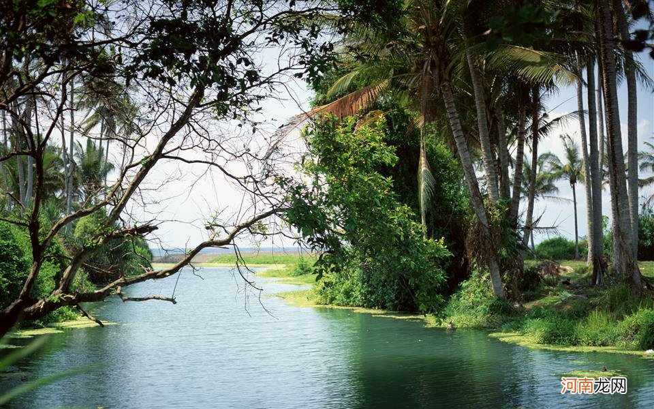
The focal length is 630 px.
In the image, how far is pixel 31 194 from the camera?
31406 millimetres

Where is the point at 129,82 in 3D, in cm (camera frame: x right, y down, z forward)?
(-219, -134, 699)

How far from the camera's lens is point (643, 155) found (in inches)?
1756

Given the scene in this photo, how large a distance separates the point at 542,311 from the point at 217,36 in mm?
11230

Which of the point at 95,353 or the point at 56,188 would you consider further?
the point at 56,188

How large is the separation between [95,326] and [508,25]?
64.8 ft

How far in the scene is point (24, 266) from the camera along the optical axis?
17781mm

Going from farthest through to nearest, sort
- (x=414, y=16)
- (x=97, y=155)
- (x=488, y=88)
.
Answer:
1. (x=97, y=155)
2. (x=488, y=88)
3. (x=414, y=16)

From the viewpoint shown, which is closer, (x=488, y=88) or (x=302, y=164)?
(x=302, y=164)

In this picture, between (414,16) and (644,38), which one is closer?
(644,38)

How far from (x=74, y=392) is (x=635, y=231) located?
1474 cm

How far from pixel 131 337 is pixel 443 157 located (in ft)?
38.9

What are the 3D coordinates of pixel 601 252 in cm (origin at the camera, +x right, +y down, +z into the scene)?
(801, 140, 1848)

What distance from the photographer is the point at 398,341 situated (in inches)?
625

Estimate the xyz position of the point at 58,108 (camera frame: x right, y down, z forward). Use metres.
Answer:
(-3.07, -1.09, 7.23)

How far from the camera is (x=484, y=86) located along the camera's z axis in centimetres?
2067

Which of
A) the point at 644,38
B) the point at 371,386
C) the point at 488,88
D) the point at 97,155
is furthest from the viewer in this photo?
the point at 97,155

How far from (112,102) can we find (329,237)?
3846mm

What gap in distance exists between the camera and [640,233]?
108 feet

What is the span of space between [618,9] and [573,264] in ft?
60.6

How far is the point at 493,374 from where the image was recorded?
1116 centimetres

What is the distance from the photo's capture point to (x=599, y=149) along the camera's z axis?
1042 inches

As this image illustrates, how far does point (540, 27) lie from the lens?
2.69 m
